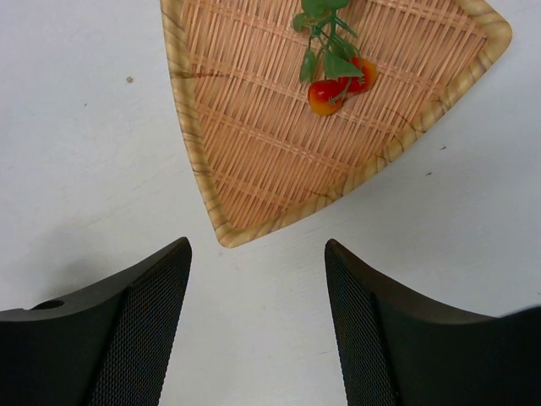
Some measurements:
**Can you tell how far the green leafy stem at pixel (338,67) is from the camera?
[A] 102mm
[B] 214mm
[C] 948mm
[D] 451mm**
[B] 214mm

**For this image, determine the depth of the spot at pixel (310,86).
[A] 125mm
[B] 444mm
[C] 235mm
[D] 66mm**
[C] 235mm

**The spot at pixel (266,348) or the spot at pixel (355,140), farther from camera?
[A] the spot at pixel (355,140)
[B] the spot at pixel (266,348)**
[B] the spot at pixel (266,348)

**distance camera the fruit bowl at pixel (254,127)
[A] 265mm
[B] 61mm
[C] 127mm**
[A] 265mm

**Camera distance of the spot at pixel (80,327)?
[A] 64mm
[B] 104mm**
[A] 64mm

